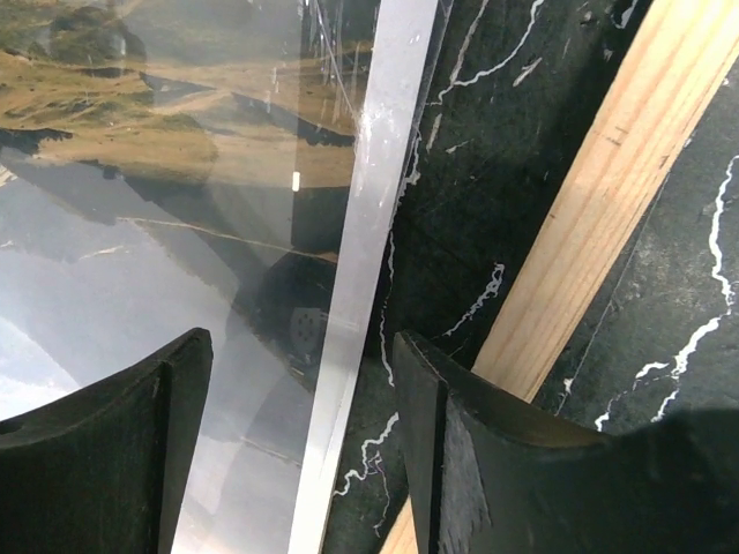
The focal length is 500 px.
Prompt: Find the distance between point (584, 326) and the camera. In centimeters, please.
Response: Maybe 13.4 cm.

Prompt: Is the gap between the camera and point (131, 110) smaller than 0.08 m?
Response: no

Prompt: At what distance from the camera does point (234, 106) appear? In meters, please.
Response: About 0.135 m from the camera.

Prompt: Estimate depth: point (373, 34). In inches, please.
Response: Looks like 4.6 in.

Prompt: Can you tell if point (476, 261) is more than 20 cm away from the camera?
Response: no

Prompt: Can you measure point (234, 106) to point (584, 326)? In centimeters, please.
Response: Approximately 11.0 cm.

